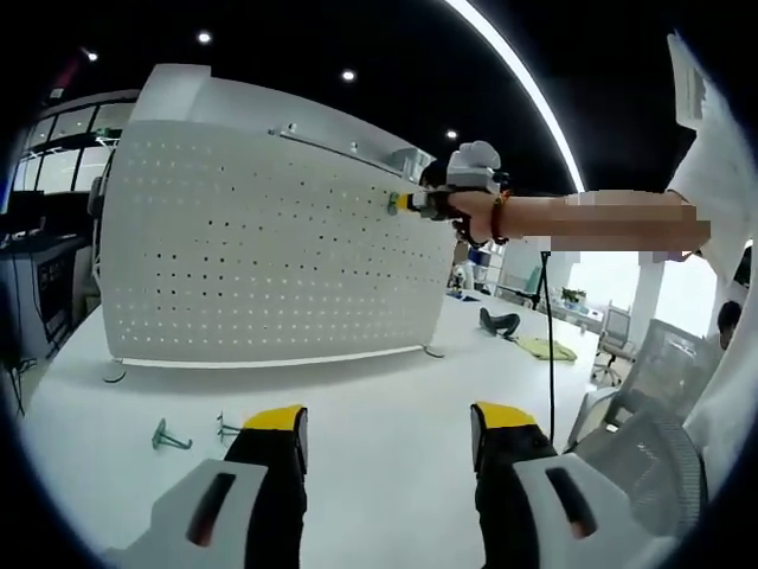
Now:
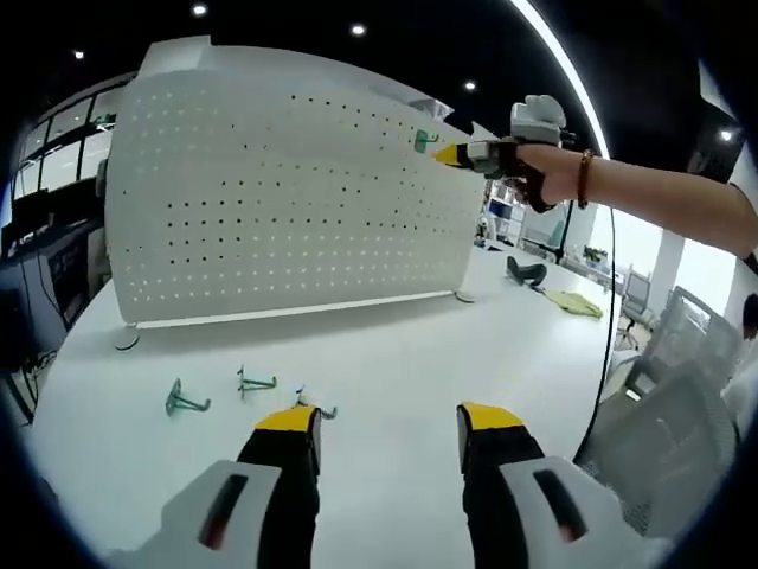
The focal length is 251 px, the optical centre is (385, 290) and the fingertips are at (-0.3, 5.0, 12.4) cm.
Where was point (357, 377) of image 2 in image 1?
[329, 428]
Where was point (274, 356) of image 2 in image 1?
[251, 404]
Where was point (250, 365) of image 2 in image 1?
[229, 412]
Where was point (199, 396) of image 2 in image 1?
[182, 435]
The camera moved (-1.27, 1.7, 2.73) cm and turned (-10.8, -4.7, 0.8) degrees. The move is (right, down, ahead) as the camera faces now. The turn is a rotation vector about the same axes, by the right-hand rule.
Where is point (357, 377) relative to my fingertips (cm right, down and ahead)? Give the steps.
Match in image 1: (329, 428)
Lens distortion: too large to triangulate
Depth by eye ~ 28.7 cm
Right of the camera ~ -3.4 cm
Down from the camera ~ 10.4 cm
Offset = (right, down, depth) - fingertips = (-3.4, 10.4, 28.7) - (-0.3, 5.0, 12.4) = (-3.1, 5.4, 16.3) cm
Would closing now pinch that exact spot? no
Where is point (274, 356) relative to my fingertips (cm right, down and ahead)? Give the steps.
Match in image 1: (251, 404)
Lens distortion: too large to triangulate
Depth by eye ~ 29.1 cm
Right of the camera ~ -14.2 cm
Down from the camera ~ 8.4 cm
Offset = (right, down, depth) - fingertips = (-14.2, 8.4, 29.1) - (-0.3, 5.0, 12.4) = (-13.9, 3.4, 16.7) cm
Would closing now pinch that exact spot? no
